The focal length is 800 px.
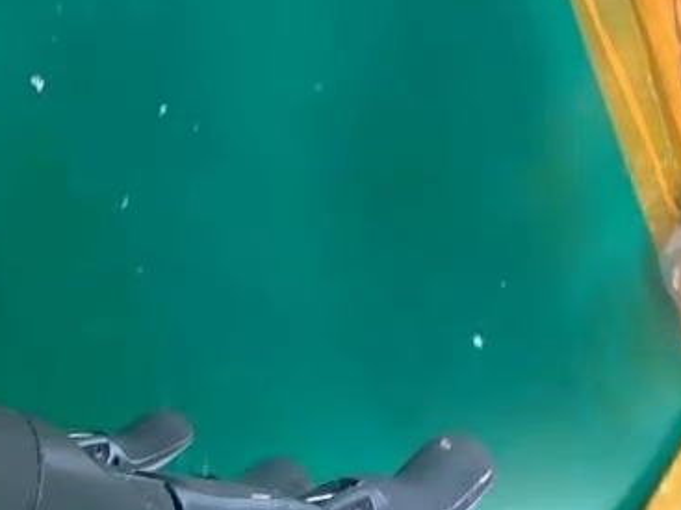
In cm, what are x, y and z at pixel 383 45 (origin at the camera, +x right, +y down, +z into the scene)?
(1.3, -6.3, 24.5)

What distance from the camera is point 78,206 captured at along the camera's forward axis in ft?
0.634

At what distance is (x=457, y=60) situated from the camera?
0.264 meters

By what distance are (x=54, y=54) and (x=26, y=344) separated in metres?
0.070

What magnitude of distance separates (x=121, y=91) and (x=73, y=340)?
6.3cm

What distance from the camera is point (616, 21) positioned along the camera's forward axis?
30.8cm

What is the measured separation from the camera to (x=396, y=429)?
270 millimetres

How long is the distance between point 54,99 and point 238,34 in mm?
54

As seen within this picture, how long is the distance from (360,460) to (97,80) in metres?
0.146

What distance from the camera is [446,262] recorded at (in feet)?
0.899

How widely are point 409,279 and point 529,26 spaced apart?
9.9 centimetres

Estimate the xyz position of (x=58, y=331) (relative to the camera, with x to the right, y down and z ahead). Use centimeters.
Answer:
(-7.0, 1.9, 19.4)

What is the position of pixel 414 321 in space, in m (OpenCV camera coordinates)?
(0.024, 0.022, 0.269)

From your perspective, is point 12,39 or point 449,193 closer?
point 12,39

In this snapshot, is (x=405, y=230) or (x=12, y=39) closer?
(x=12, y=39)

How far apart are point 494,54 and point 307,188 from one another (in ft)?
0.286

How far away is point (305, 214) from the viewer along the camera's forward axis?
0.772 feet

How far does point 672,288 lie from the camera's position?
1.161 feet

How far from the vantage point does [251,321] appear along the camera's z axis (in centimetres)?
22.9

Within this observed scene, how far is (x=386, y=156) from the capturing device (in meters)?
0.251

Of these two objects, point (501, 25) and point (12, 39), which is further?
point (501, 25)
